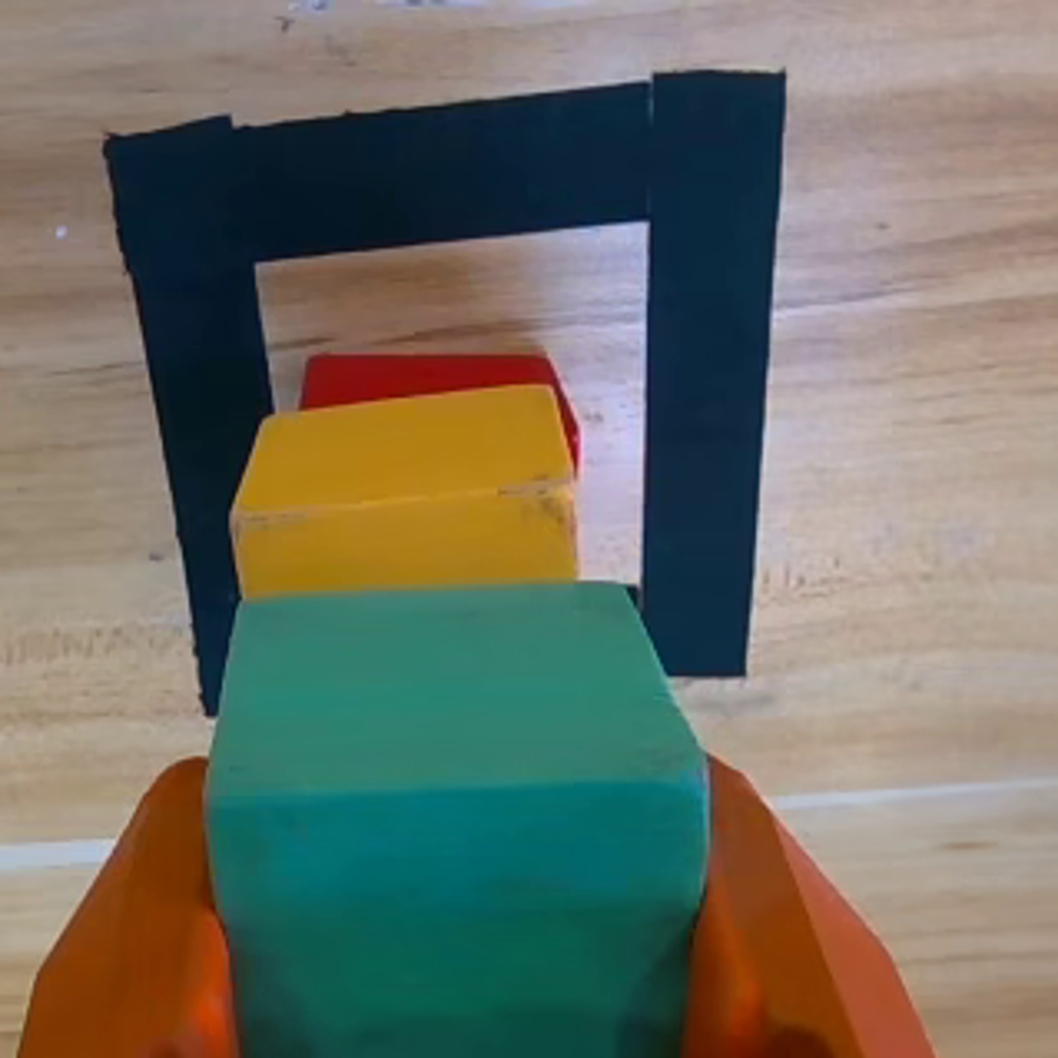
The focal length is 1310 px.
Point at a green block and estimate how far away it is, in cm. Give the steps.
Location: (462, 774)
Edge pixels: (213, 871), (706, 848)
Size in pixels = √((706 − 213)² + (871 − 848)²) = 494 px
Real size ≈ 4.2 cm
Distance = focal length × real size / size in pixels = 1310 × 4.2 / 494 = 11.1 cm
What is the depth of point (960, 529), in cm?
22.7
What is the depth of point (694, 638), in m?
0.239
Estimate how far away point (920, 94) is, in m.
0.192
